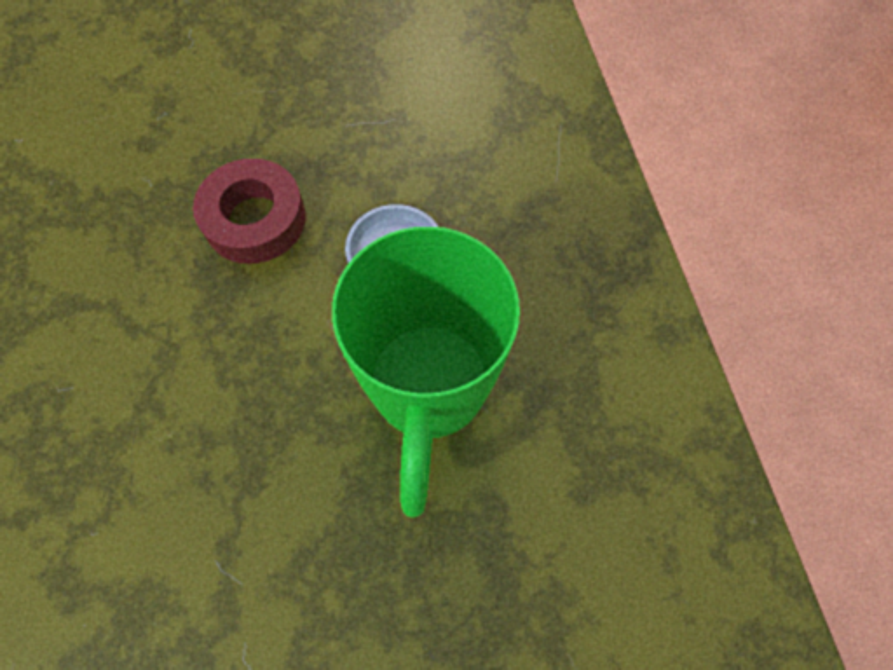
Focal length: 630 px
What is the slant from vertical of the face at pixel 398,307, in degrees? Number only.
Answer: 5
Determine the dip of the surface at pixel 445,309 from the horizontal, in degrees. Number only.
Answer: 85
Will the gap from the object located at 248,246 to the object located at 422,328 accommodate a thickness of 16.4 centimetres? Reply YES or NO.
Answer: NO
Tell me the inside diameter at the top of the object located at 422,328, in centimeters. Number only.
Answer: 7.3
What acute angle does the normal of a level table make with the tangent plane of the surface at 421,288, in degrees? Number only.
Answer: 4
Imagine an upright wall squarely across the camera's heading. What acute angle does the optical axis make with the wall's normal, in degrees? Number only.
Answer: 67
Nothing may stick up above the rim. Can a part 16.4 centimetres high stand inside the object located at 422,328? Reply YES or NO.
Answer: NO
